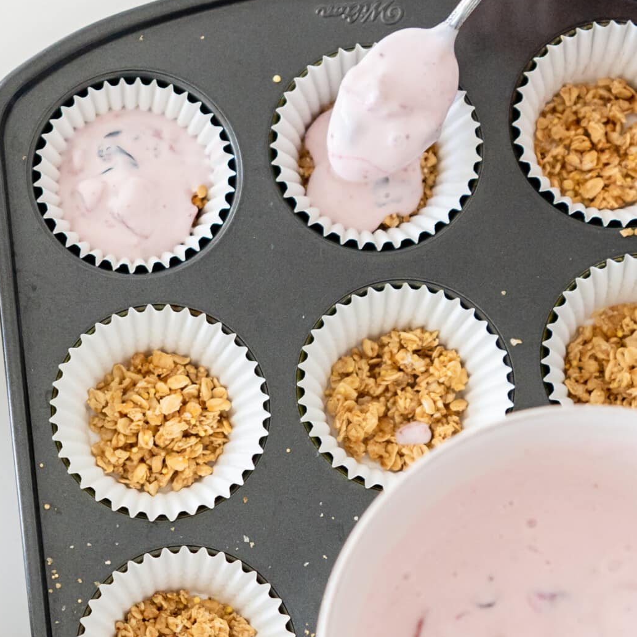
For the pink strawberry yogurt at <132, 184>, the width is 54 millimeters.
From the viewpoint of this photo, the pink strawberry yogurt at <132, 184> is 603 millimeters away.
